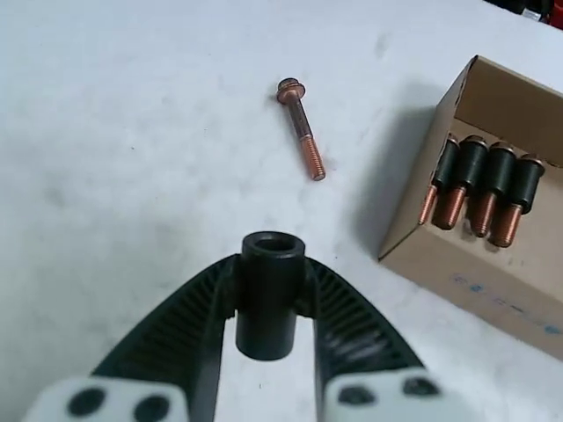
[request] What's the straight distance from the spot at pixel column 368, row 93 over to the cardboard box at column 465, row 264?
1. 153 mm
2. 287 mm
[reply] 1
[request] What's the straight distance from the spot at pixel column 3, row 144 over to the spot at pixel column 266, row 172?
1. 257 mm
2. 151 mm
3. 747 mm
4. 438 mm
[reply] 2
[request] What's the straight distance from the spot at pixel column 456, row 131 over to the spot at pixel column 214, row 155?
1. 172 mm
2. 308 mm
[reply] 1
